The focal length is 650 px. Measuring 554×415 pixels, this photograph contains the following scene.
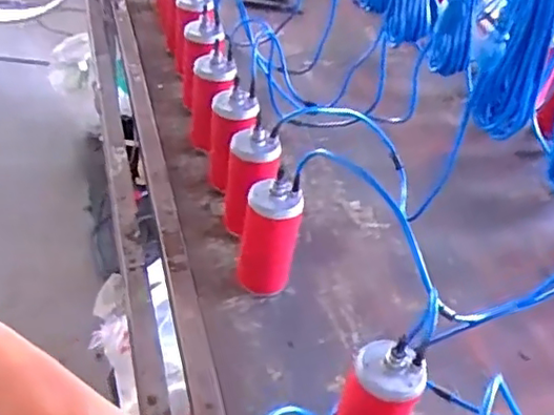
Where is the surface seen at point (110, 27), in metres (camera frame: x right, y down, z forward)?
(-0.441, -0.476, 1.736)

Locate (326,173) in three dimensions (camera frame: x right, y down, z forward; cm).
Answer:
(9.2, -6.2, 121.6)

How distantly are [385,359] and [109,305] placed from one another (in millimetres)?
1061

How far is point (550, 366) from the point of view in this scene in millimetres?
935

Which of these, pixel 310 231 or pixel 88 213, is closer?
pixel 310 231

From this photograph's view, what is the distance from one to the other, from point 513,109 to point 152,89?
852 mm

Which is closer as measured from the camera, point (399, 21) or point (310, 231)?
point (399, 21)

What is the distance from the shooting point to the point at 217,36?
1.17 m

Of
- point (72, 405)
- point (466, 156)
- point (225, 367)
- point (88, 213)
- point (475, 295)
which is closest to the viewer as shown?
point (72, 405)

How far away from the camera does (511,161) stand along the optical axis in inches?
53.63

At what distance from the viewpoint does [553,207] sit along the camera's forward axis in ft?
3.91

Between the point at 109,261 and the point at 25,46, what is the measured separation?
0.89 metres

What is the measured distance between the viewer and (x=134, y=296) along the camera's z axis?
964 millimetres

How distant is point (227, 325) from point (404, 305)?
27.0cm

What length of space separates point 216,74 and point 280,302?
40.2 centimetres

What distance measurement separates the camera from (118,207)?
42.94 inches

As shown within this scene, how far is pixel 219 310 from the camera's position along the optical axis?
3.091 feet

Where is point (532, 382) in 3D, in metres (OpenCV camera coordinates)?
(0.364, 0.250, 0.915)

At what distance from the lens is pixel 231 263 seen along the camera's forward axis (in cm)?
100.4

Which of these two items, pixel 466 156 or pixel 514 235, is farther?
pixel 466 156

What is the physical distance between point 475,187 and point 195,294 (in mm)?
627

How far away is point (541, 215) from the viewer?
120.3 centimetres

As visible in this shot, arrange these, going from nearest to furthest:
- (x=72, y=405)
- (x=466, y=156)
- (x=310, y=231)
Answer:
(x=72, y=405) < (x=310, y=231) < (x=466, y=156)
